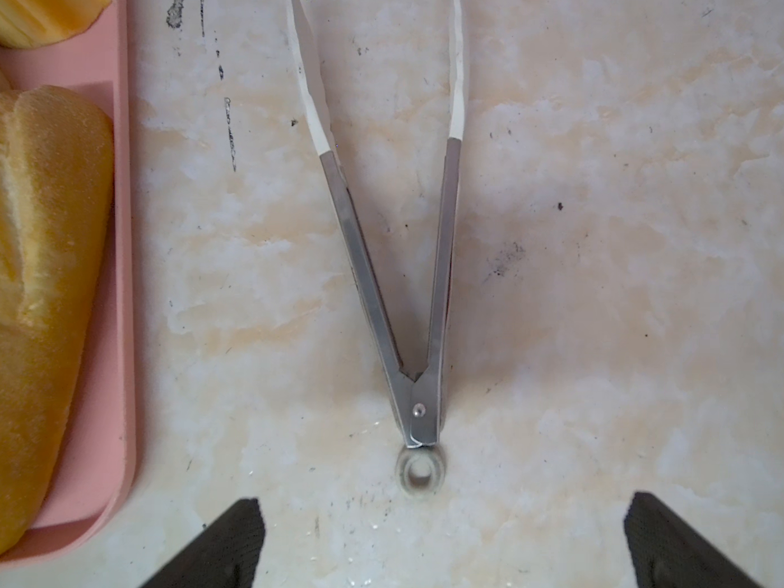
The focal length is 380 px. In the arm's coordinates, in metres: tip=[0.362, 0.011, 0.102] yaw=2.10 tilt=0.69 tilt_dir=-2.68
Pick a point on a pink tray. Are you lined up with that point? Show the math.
Pink tray: pixel (82, 65)
Spot straight below the gripper: (424, 464)
Gap right in the picture: about -0.185 m
Gap up in the picture: about 0.194 m
Picture right, in the arm's axes = (cos(yaw), sin(yaw)) = (cos(2.10), sin(2.10)) = (-0.505, 0.863)
Picture up, in the arm's axes = (-sin(yaw), cos(yaw)) = (-0.863, -0.505)
Move = gap right * picture right + gap up * picture up = -0.185 * (-0.505, 0.863) + 0.194 * (-0.863, -0.505) = (-0.074, -0.258) m
Target = tip + move = (0.362, 0.011) + (-0.074, -0.258) = (0.288, -0.247) m
Distance to move = sqrt((-0.074)^2 + (-0.258)^2) = 0.268 m
Lined up (within 0.02 m)? 0.268 >= 0.02, so no
